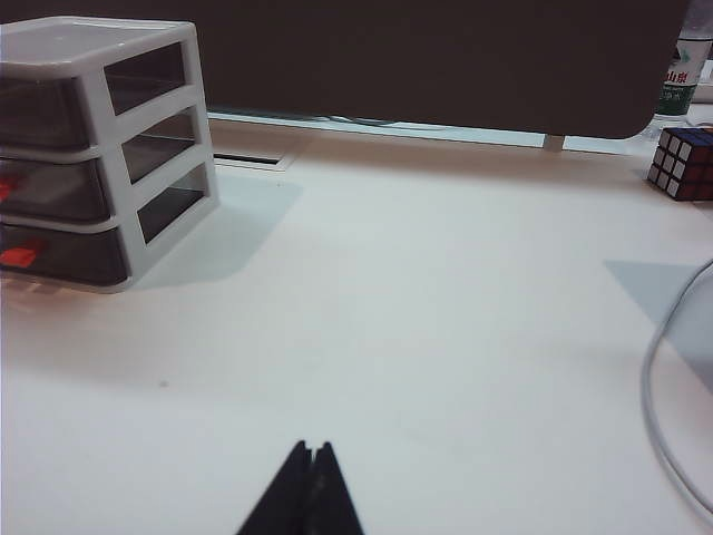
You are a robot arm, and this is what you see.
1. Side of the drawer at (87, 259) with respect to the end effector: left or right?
left
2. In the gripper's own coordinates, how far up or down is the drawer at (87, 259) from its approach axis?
10.0 centimeters down
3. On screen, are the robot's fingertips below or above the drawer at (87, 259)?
Below
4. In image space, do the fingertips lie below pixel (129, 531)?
No
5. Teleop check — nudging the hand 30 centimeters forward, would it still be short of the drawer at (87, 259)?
No
